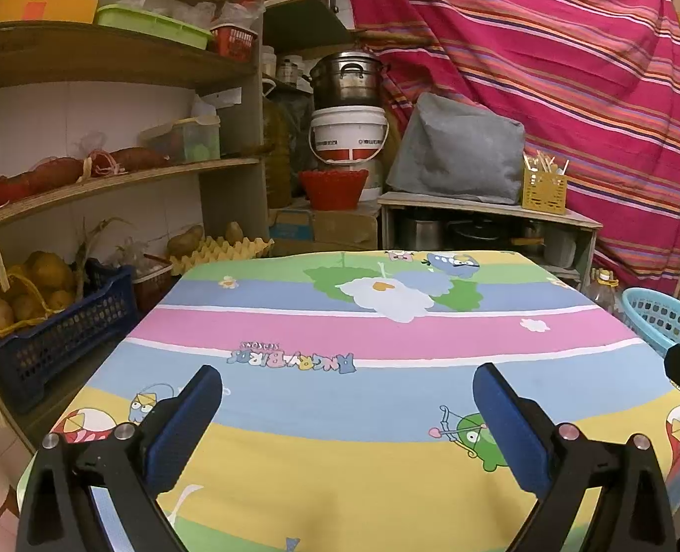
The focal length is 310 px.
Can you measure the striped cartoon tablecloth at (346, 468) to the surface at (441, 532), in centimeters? They're about 8.4 centimeters apart.
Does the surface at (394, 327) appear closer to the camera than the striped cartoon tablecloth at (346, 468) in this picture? No
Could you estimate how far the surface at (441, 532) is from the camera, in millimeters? The camera is 130 millimeters from the surface at (441, 532).
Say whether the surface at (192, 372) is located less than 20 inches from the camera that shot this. Yes
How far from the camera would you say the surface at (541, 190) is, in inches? Somewhere near 31.6 inches.
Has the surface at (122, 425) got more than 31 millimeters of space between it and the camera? Yes
